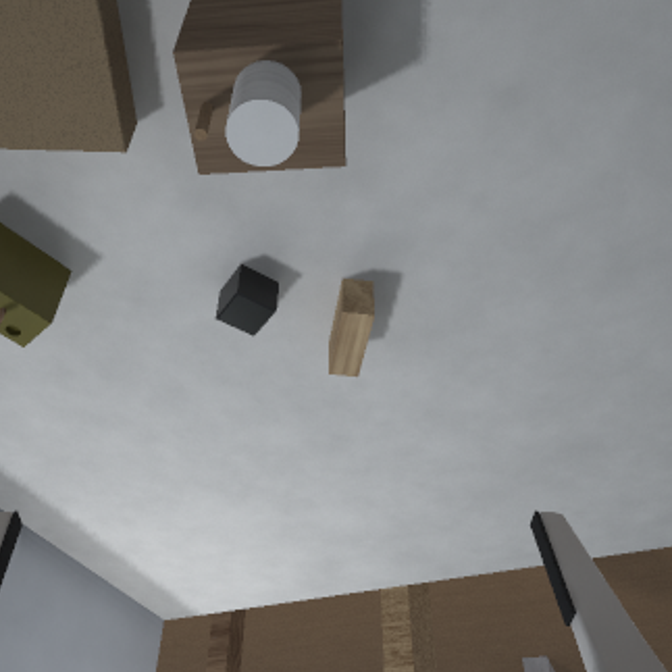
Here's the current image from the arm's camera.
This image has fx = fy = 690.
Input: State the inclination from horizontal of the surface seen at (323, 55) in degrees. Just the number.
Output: 0
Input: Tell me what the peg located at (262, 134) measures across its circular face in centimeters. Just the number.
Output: 3.1
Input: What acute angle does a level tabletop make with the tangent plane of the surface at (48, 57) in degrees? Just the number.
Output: 0
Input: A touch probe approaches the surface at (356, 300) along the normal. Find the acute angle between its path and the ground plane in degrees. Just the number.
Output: 0
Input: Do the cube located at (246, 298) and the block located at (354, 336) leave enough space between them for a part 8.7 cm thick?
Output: no
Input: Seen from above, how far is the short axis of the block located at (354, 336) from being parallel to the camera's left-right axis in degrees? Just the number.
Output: 9
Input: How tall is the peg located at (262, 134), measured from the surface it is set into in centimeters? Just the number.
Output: 3.5
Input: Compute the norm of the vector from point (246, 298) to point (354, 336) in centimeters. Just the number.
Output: 8.1
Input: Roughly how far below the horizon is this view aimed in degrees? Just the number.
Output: 44
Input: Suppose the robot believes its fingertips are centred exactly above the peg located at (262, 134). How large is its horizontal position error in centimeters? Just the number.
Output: 3.2
